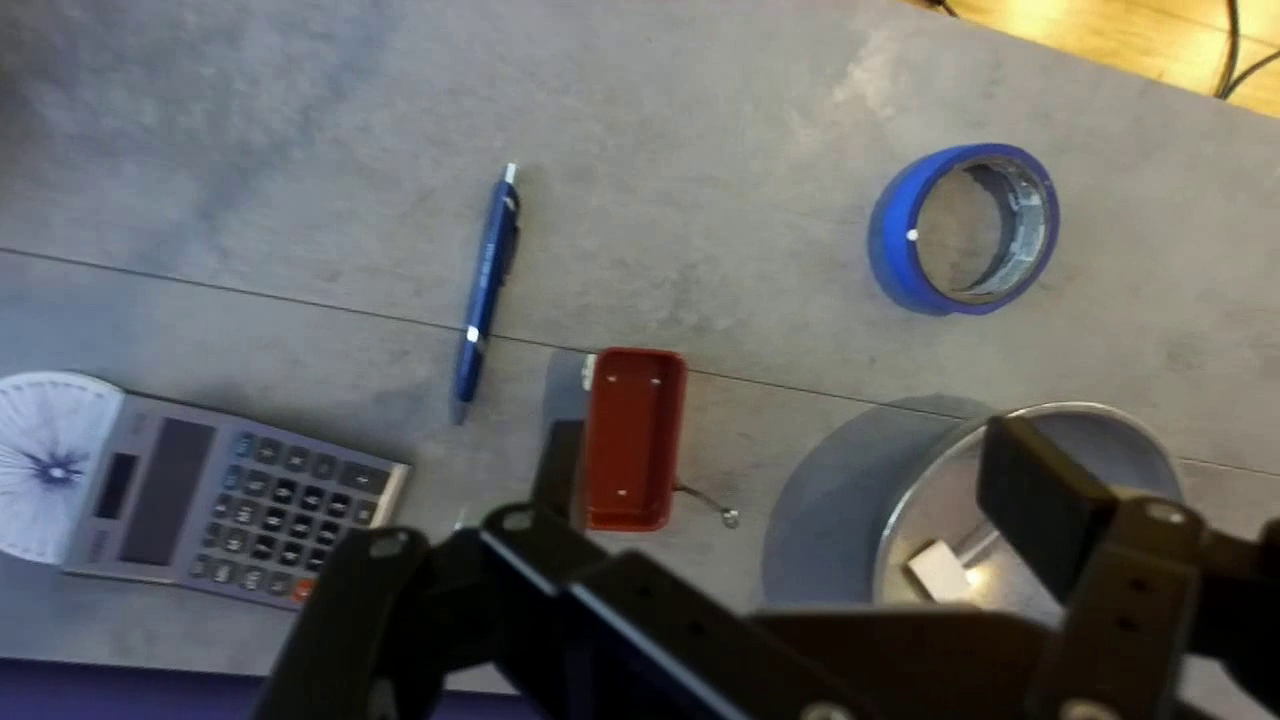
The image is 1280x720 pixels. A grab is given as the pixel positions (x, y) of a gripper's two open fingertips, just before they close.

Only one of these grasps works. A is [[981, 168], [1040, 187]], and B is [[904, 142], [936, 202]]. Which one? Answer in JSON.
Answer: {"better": "B", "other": "too_narrow"}

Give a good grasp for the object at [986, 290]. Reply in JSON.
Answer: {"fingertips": [[970, 188], [980, 126]]}

